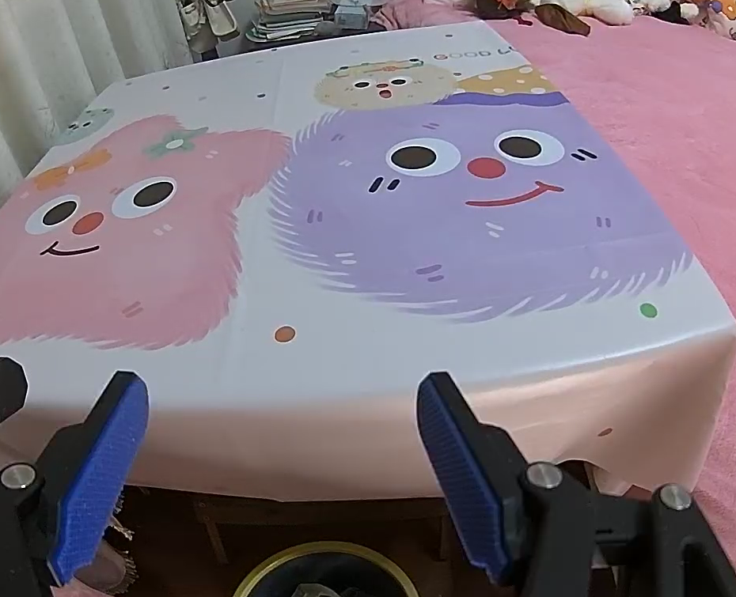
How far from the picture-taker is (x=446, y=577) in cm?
72.9

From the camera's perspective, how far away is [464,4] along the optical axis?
49.01 inches

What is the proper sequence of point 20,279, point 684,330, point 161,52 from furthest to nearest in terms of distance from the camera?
point 161,52 → point 20,279 → point 684,330

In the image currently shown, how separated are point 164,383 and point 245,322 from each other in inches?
2.54

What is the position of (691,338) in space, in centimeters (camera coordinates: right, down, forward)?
(20.4, 3.0, 25.5)

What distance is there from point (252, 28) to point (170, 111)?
1205 mm

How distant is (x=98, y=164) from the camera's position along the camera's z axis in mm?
485

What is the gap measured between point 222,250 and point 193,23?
125.0 cm

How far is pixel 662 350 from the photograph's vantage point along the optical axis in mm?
255

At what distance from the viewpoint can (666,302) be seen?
0.28 metres

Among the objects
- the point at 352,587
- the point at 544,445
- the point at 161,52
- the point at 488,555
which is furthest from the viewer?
the point at 161,52

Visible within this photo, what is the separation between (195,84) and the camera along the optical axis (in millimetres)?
632

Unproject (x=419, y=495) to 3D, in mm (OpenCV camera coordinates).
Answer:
(42, 146, 341)

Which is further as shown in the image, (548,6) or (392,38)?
(548,6)

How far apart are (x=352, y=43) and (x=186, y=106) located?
0.925 feet

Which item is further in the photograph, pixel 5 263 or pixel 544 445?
pixel 5 263

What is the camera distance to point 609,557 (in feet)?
0.25

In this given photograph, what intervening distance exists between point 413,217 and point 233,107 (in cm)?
32.1

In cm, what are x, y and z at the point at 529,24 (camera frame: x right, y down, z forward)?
(47.7, -72.8, 113.6)

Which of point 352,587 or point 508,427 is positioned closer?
point 508,427

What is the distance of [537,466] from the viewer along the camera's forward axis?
3.46 inches

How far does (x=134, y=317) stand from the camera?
308 millimetres

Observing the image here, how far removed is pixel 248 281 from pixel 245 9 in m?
1.63
